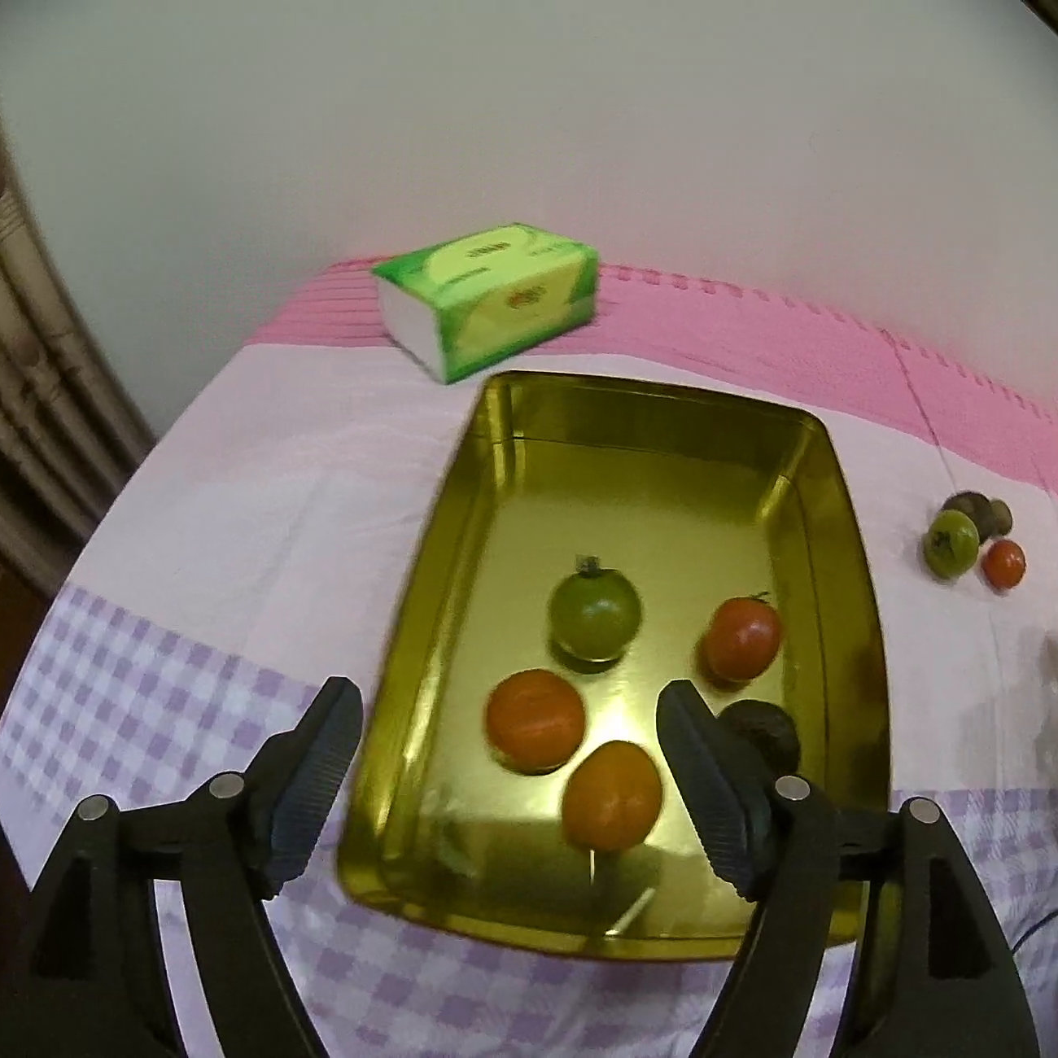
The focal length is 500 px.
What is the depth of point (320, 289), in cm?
42.1
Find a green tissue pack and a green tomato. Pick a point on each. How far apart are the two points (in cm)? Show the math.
Green tissue pack: pixel (465, 303), depth ≈ 27.2 cm
Green tomato: pixel (592, 604), depth ≈ 18.5 cm
Gap in the image plane ≈ 17.6 cm
Depth gap = 27.2 − 18.5 = 8.7 cm
Total distance = √(gap in the image plane² + depth gap²) = √(17.6² + 8.7²) = 19.6 cm
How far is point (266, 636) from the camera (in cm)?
21.6
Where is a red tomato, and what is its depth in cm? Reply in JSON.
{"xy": [741, 640], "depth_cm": 17.6}
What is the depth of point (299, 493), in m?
0.265
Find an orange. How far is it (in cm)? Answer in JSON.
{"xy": [615, 788], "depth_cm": 14.7}
